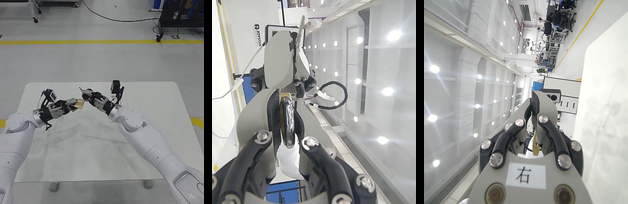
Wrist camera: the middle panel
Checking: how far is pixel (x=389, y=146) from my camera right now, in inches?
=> 230.6 in
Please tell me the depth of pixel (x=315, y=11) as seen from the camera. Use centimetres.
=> 661.7 cm
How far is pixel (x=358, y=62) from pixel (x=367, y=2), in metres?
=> 2.046 m
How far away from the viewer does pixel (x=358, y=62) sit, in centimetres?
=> 643.1 cm
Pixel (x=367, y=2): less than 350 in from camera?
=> yes
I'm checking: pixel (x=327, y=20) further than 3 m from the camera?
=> yes
